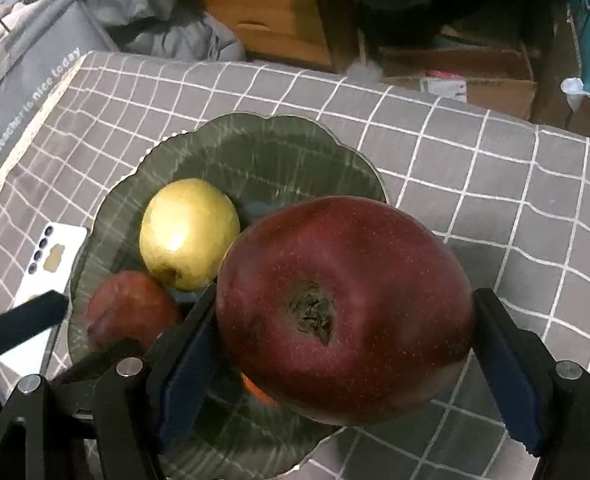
Q1. Is the spot at (x=299, y=423) further away from the camera than the big dark-red mango @ (x=344, y=308)?
A1. Yes.

Q2. Range to the spot at (x=269, y=141)?
A2. About 26.2 cm from the camera.

Q3. How far is the spot at (x=519, y=260) from the big dark-red mango @ (x=344, y=308)?
A3. Best guess: 16.2 cm.

